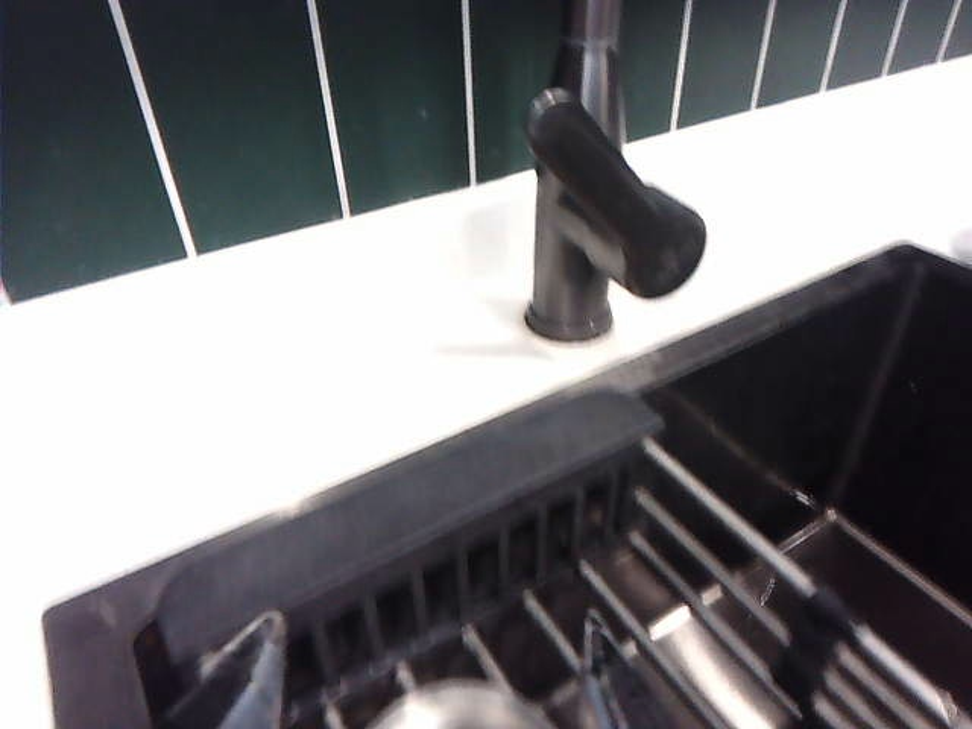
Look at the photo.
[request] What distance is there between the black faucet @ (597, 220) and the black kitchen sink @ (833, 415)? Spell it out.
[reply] Two hundred seventy-one millimetres
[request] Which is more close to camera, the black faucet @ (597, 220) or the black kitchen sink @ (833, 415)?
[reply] The black faucet
